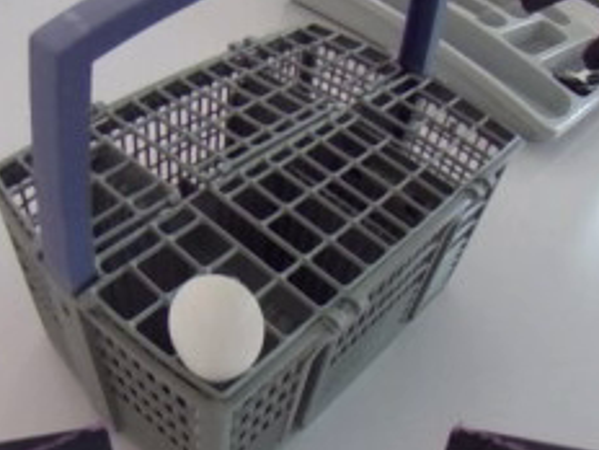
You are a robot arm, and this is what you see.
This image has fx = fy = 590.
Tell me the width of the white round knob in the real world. Approximately 28 millimetres.
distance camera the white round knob About 169 millimetres.
